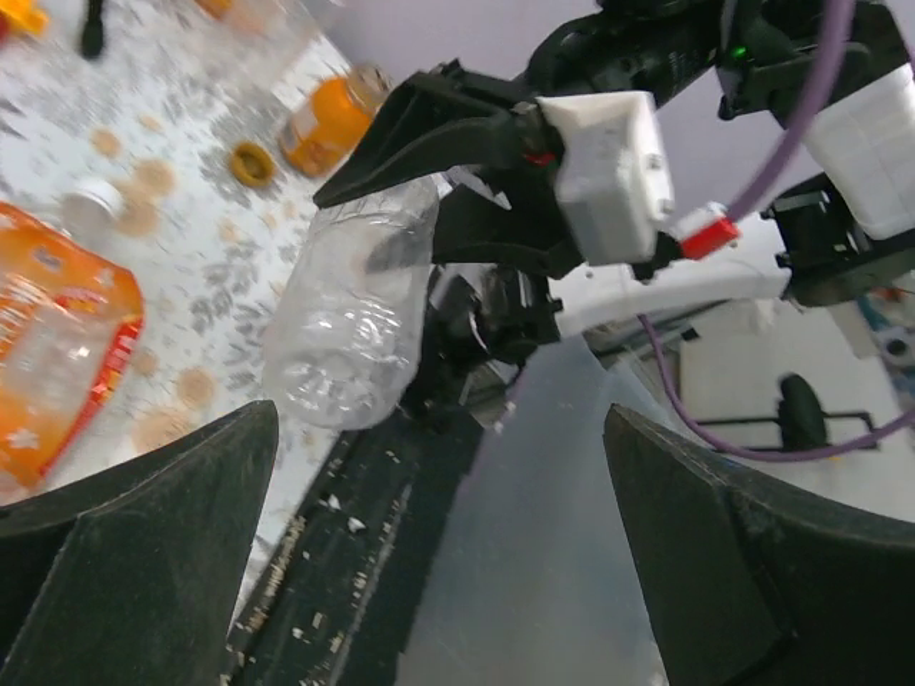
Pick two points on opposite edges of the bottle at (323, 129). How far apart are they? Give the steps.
Real size ≈ 12.0 cm
Endpoints: (290, 163), (381, 72)
Apparent size = √((381 − 290)² + (163 − 72)²) = 129 px
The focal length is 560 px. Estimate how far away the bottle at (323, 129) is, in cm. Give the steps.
Depth = focal length × real size ÷ apparent size = 560 × 12.0 ÷ 129 = 52.1 cm
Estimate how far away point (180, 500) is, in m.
0.096
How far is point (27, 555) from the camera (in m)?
0.062
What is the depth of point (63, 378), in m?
0.292
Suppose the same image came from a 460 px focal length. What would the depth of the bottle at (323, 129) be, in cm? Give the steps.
Depth = focal length × real size ÷ apparent size = 460 × 12.0 ÷ 129 = 42.8 cm
